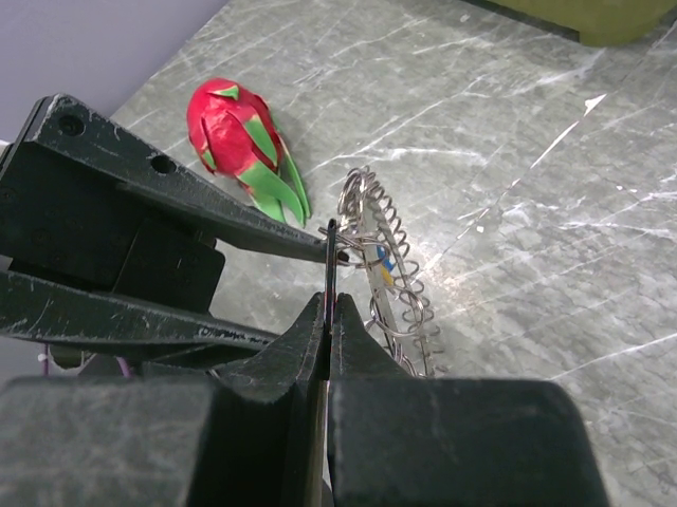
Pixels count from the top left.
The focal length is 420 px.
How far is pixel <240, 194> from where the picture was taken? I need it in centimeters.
48.6 centimeters, roughly.
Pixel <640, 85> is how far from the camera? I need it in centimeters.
Roughly 38.1 centimeters.
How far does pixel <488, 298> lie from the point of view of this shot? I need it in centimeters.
36.3 centimeters from the camera.
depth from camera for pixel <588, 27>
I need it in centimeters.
I'd estimate 38.9 centimeters.
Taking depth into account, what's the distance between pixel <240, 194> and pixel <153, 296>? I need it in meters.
Looks like 0.313 meters.
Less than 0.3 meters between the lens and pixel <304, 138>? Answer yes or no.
No
